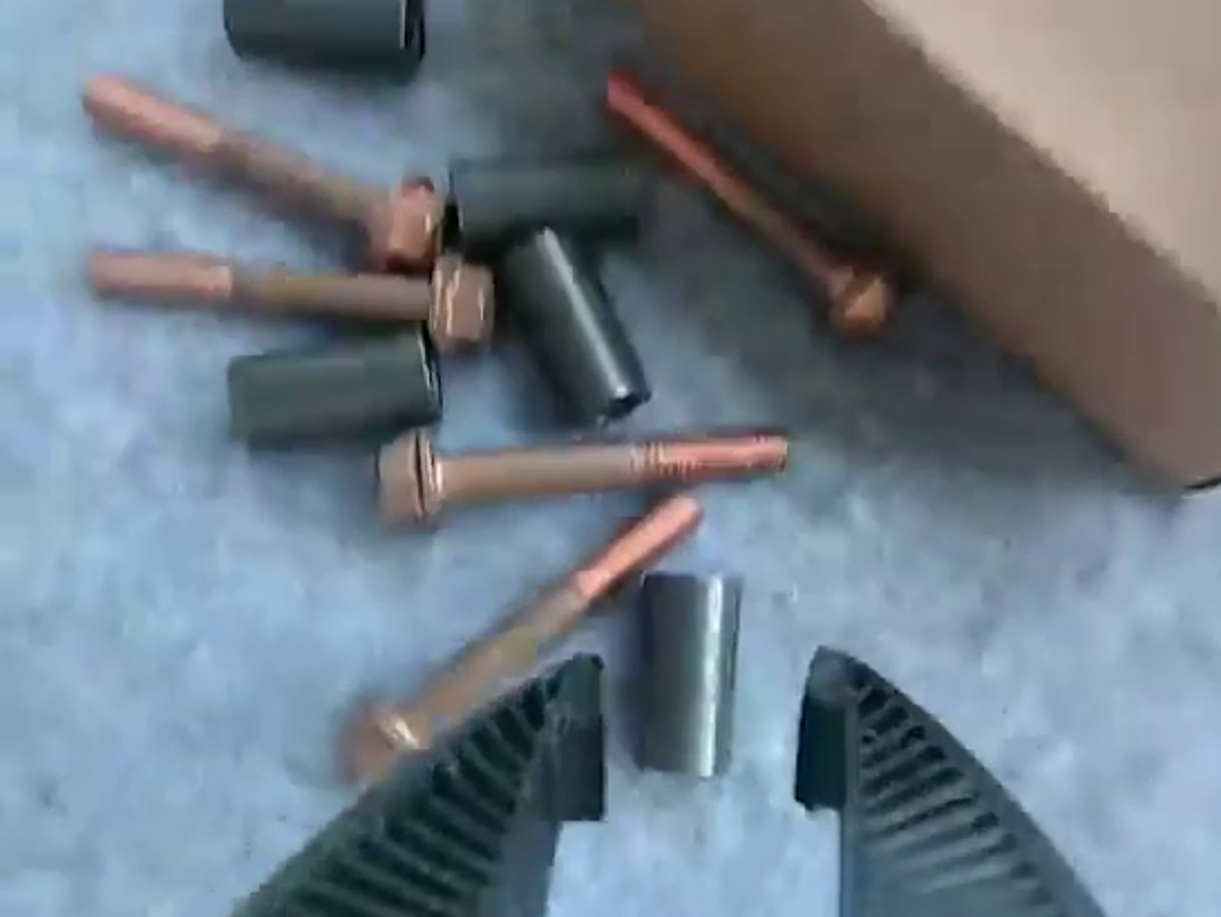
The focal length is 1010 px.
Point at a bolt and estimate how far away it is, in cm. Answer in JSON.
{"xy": [526, 625], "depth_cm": 18.2}
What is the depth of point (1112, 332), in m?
0.174
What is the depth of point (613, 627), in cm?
19.1
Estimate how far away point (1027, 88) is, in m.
0.216
